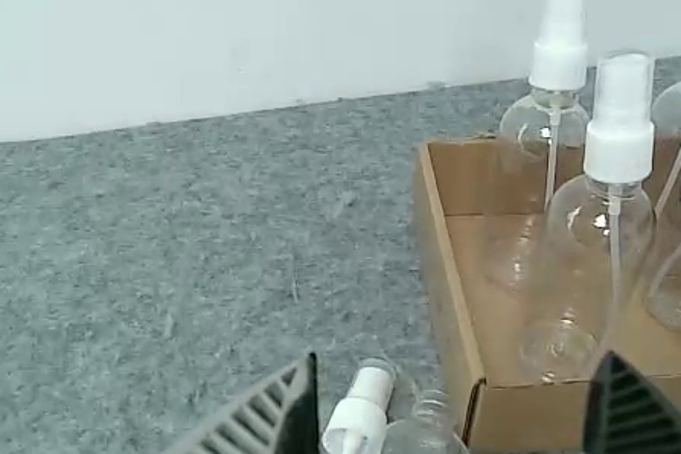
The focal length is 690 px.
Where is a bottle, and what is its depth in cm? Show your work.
Location: (597, 236)
Edges: (550, 205), (653, 235)
Size in the image = √((653 − 550)² + (235 − 205)²) = 107 px
True size ≈ 4.1 cm
Distance from the camera = focal length × true size ÷ size in the image = 690 × 4.1 ÷ 107 = 26.4 cm
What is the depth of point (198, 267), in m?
0.363
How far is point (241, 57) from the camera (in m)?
0.454
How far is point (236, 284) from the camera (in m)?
0.355
